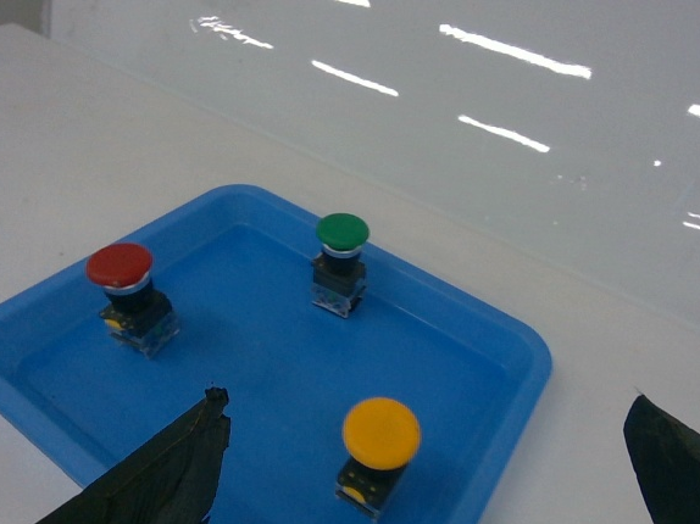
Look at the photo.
1. Is my hand nearer to the yellow button at (381, 431) or to the red button at (121, 265)?
yellow button
2. State whether the green-capped button at (343, 232) appears left or right of the gripper.
left
3. After a 0.57 metres push forward along its pointing axis, is the end effector still shy of the green-capped button at (343, 232)? Answer yes or no.
No
